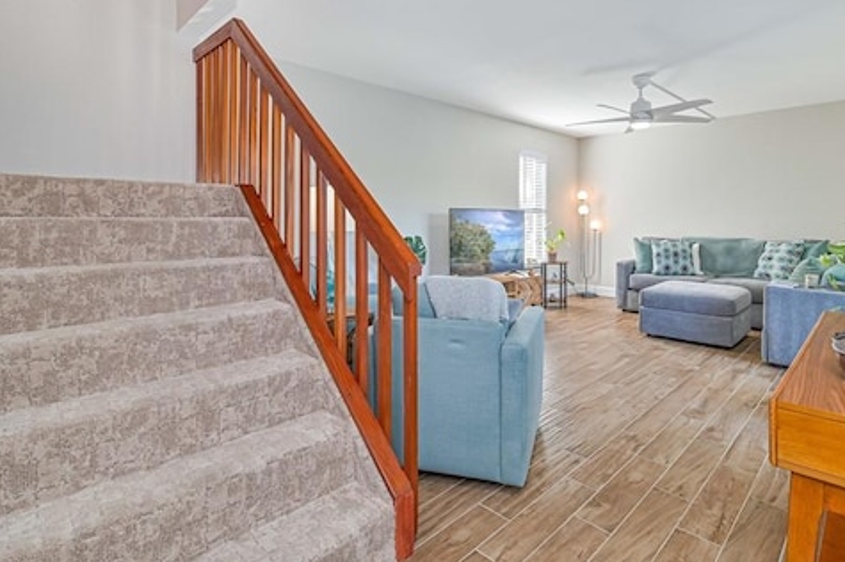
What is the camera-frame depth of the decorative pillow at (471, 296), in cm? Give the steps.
Edge pixels: (427, 296), (508, 299)
Physical span across the line of sight ≈ 37.0 cm
Span in the image = √((508 − 427)² + (299 − 296)²) = 81 px
Focal length ≈ 490 px
Distance = focal length × physical span ÷ span in the image = 490 × 37.0 ÷ 81 = 223.8 cm
